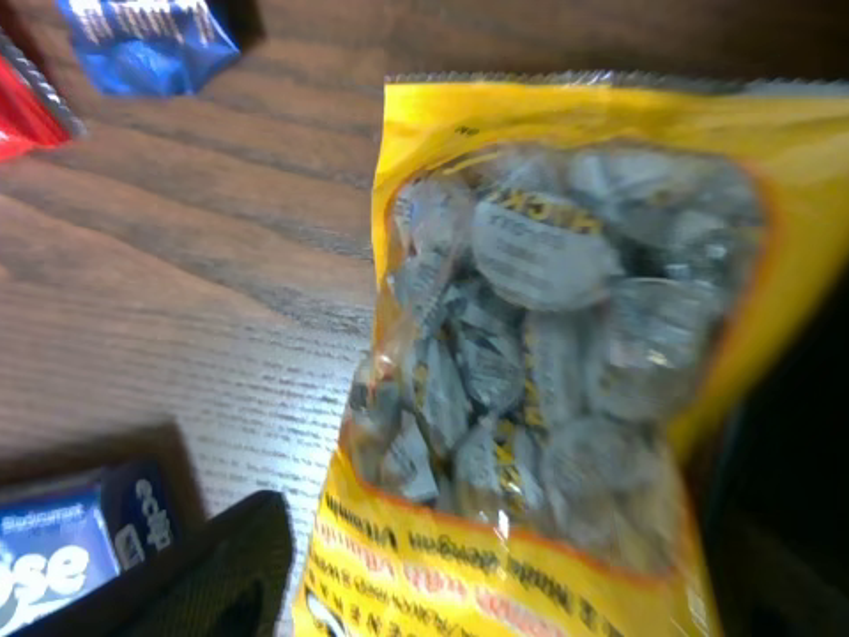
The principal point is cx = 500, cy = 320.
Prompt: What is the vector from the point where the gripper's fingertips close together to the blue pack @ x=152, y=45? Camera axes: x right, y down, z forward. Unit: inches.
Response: -3.0, -3.7, 1.3

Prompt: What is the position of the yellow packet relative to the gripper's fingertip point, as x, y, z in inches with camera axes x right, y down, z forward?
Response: 0.8, -1.9, -0.2

